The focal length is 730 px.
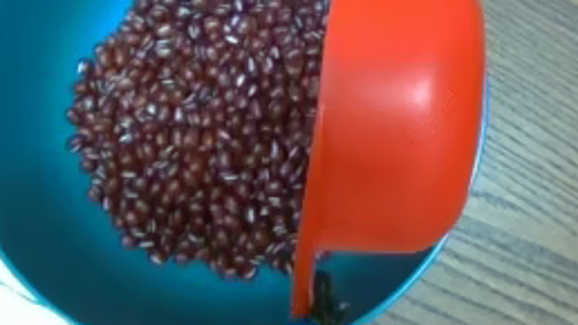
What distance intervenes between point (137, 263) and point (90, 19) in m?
0.095

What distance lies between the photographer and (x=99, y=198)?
28.2cm

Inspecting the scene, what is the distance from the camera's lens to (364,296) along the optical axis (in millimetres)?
233

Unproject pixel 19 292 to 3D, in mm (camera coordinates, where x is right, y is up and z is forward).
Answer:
(-111, -53, 308)

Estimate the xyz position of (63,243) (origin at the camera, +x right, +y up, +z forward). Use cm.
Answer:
(-7.8, -2.7, 25.7)

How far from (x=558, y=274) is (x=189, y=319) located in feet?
0.554

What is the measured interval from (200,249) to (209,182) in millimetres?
26

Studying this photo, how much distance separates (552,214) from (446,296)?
0.198 ft

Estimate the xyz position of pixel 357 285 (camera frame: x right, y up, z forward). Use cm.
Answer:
(2.3, -4.0, 24.4)

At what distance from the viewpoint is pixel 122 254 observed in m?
0.276

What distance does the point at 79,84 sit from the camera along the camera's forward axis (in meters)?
0.284

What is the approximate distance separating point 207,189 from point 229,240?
0.84 inches

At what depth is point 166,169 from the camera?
10.92 inches

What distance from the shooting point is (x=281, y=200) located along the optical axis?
0.277m

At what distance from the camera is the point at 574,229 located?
0.323 m

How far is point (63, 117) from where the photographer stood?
0.924 feet

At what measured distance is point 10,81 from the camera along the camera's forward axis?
0.254 metres

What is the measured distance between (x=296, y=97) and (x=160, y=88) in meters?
0.052
